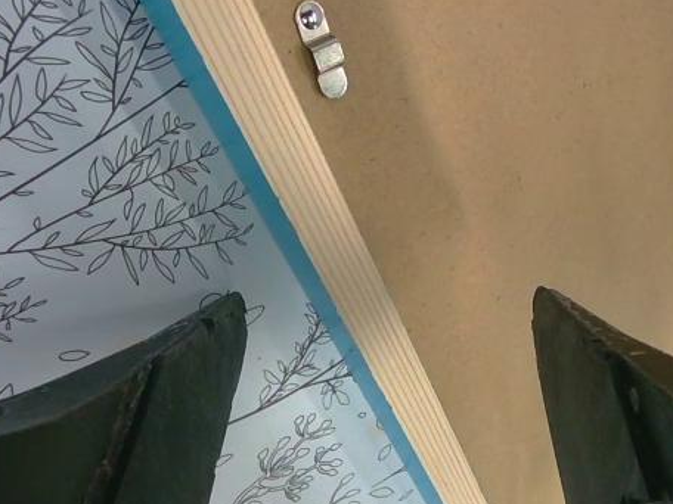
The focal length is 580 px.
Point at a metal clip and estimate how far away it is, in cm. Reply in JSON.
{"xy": [326, 49], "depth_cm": 13.4}
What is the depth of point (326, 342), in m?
0.174
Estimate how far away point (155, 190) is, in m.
0.132
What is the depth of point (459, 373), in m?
0.198
